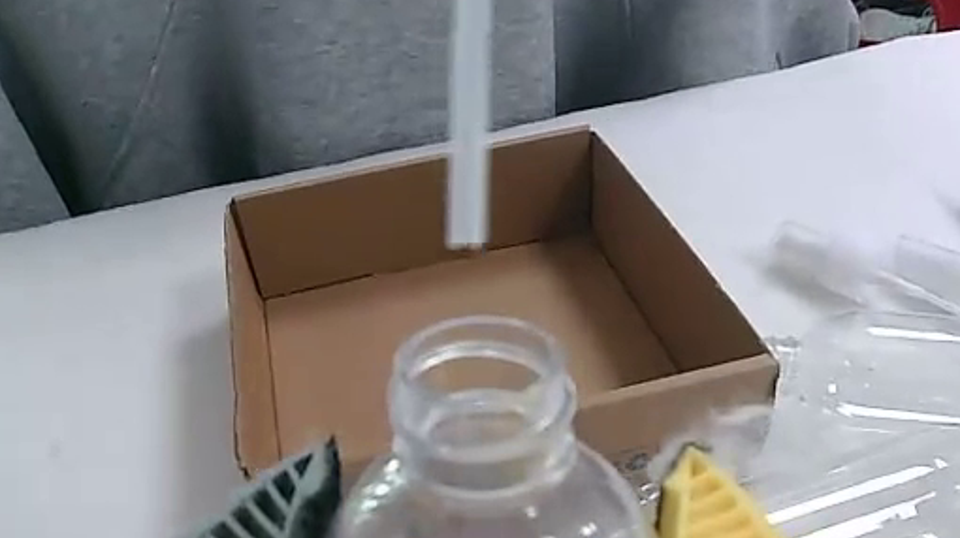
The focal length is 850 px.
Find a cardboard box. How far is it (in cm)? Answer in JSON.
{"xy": [341, 266], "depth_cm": 41.0}
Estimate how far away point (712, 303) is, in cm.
30.5
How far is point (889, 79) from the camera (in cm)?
50.7
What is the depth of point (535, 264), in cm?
40.9
